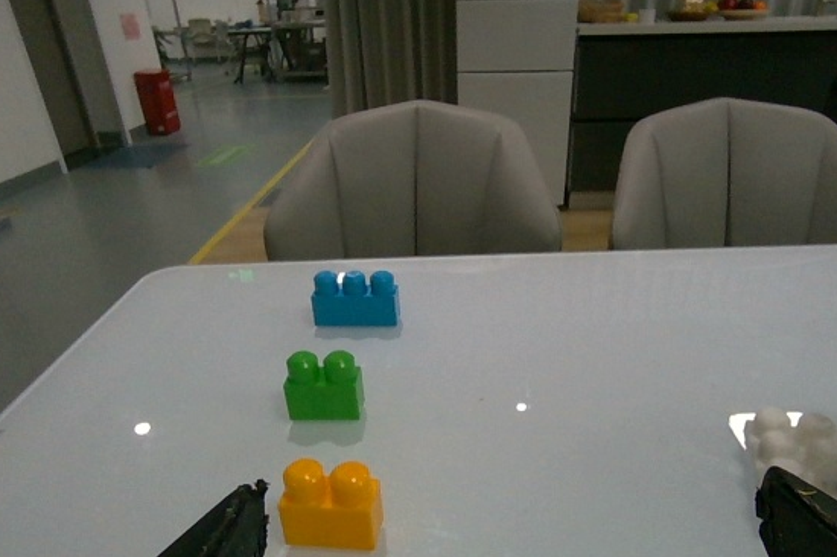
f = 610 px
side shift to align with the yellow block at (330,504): 8.2 cm to the left.
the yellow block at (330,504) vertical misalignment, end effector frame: 22.6 cm down.
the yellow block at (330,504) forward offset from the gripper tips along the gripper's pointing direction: 22.3 cm.
